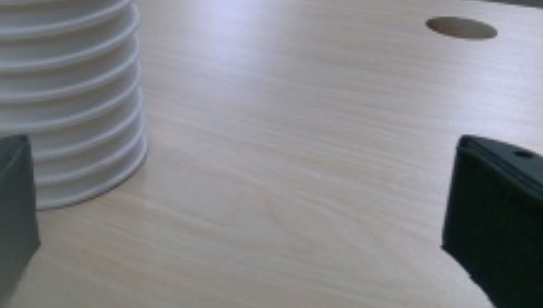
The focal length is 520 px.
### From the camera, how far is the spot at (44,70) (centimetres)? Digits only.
17

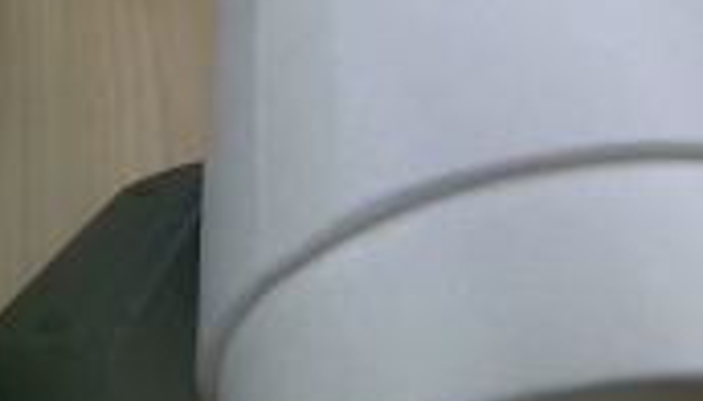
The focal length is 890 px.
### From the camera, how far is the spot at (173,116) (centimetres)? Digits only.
22

